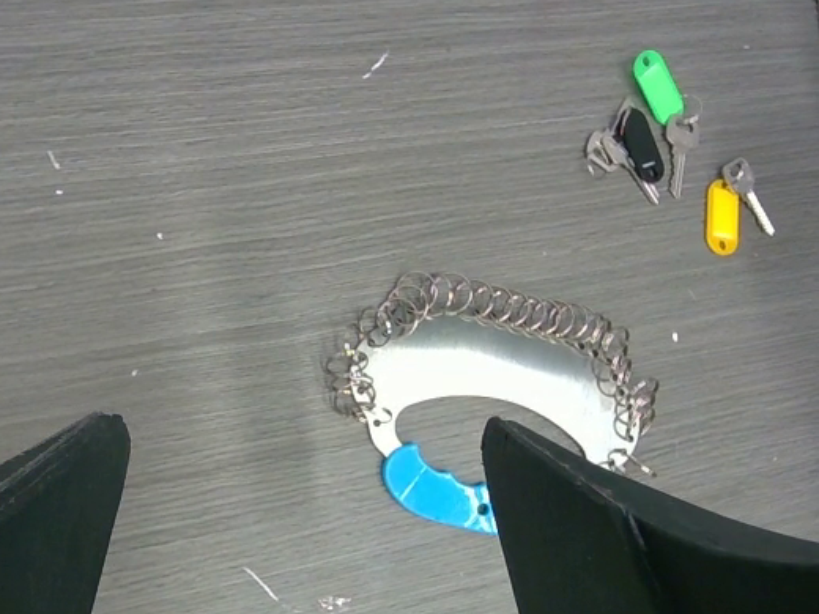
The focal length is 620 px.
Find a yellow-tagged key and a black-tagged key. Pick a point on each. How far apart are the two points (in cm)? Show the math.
Yellow-tagged key: at (723, 203), depth ≈ 37.9 cm
Black-tagged key: at (633, 126), depth ≈ 37.2 cm
Difference across the image ≈ 7.5 cm
Depth difference = 37.9 - 37.2 = 0.7 cm
Distance = sqrt(difference across the image^2 + depth difference^2) = sqrt(7.5^2 + 0.7^2) = 7.5 cm
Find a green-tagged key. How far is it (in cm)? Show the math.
Position in the image: (660, 93)
Edge pixels: (641, 52), (671, 115)
Span in the image = sqrt((671 - 641)^2 + (115 - 52)^2) = 70 px
True span ≈ 4.2 cm
Depth = focal length * true span / span in the image = 620 * 4.2 / 70 = 37.2 cm
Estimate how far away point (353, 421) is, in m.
0.328
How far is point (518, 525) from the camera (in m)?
0.125
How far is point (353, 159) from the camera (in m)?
0.345
